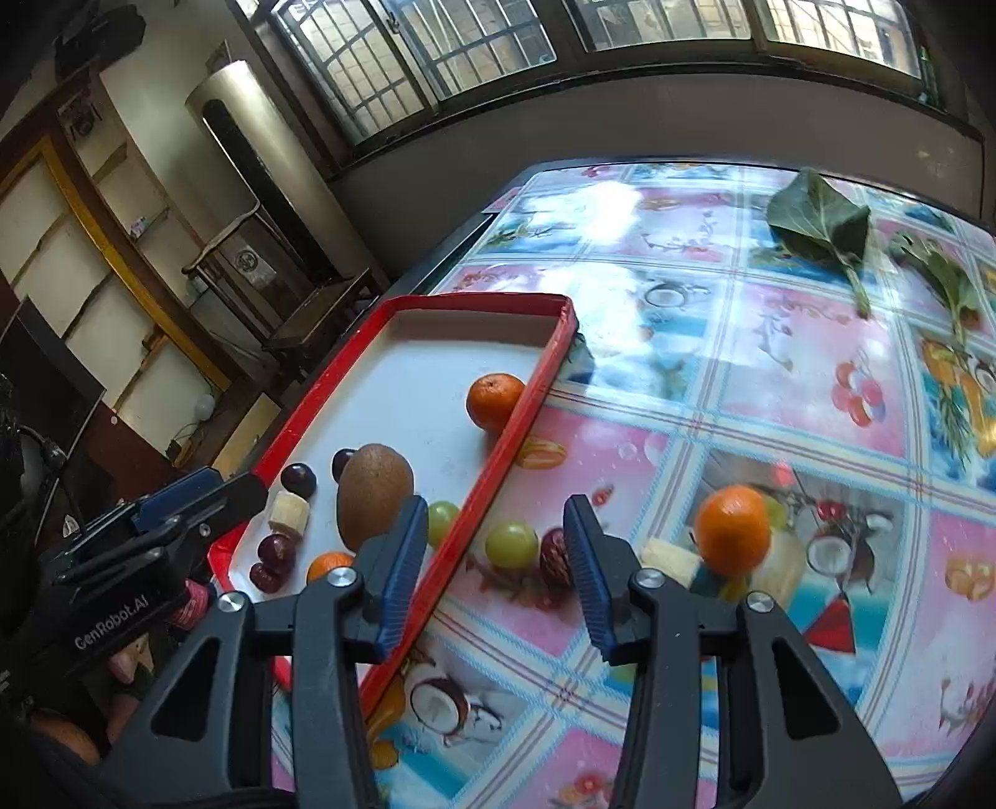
Does the green grape seen at (510,546) measure narrower than 2 in? Yes or no? Yes
Starting at the green grape seen at (510,546) in the picture, would you move down or up to reach the tray seen at (396,386)? Up
Is the tray seen at (396,386) at a larger or smaller distance from the camera than the green grape seen at (510,546)? Say farther or closer. Farther
Direction check: does moving the orange seen at (731,529) to the green grape seen at (510,546) mean going left or right in the image? Left
Is the tray seen at (396,386) to the left or right of the orange seen at (731,529) in the image? Left
